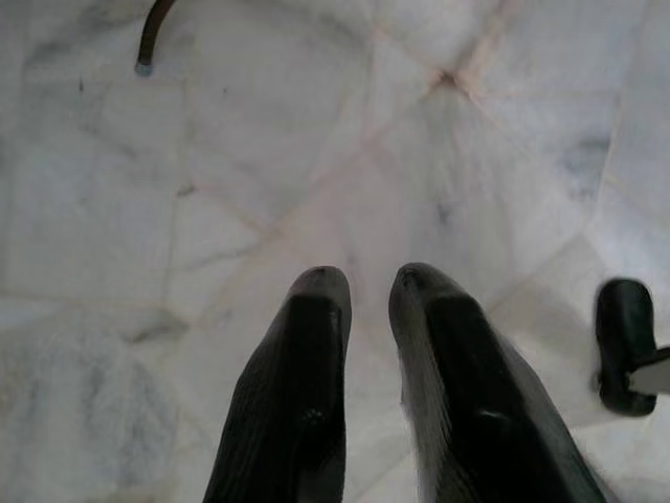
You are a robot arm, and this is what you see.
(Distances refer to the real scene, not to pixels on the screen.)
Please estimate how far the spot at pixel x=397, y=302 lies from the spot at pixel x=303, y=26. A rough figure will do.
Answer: 0.74 metres
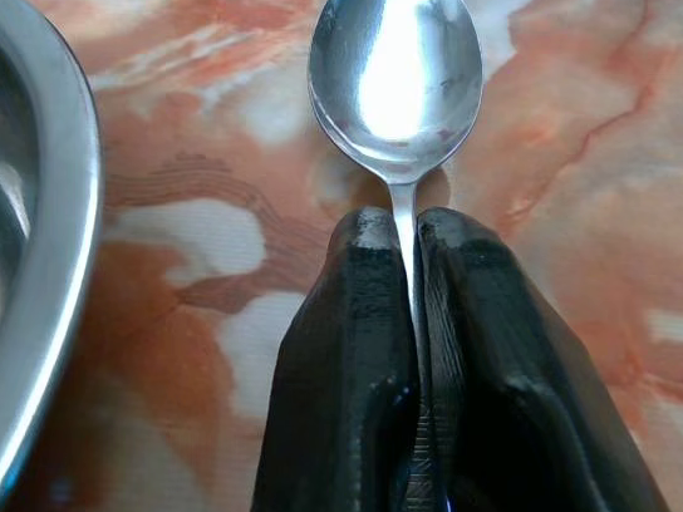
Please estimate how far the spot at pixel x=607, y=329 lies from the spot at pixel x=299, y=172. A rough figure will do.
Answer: 0.08 metres
